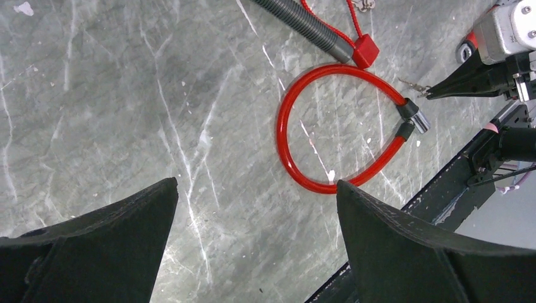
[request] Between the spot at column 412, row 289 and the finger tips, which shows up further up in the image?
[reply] the finger tips
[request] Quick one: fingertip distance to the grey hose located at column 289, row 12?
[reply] 23.5 centimetres
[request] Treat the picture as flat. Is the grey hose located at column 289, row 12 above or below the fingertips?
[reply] above
